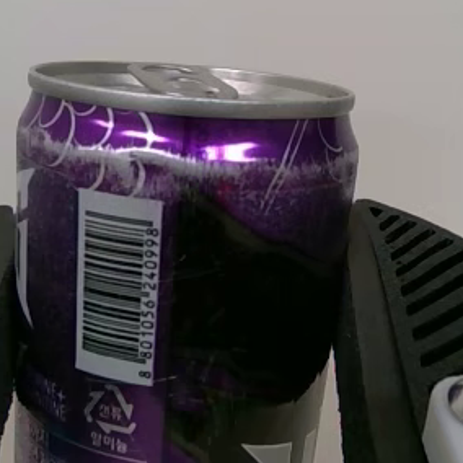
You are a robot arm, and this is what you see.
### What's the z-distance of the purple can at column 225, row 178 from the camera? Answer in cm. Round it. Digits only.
9

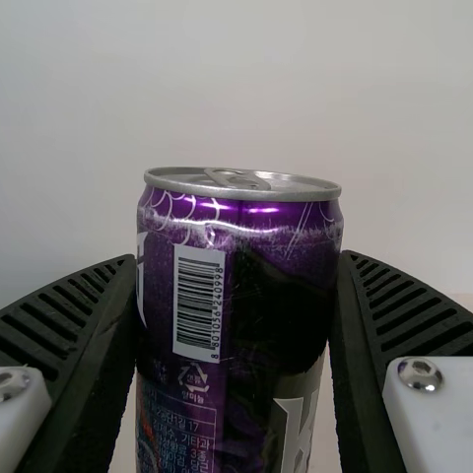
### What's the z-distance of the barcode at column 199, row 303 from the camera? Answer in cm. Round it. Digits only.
9

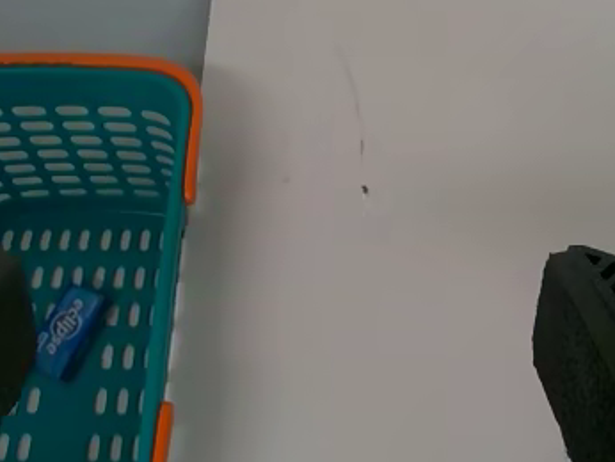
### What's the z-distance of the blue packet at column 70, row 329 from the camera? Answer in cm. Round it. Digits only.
58

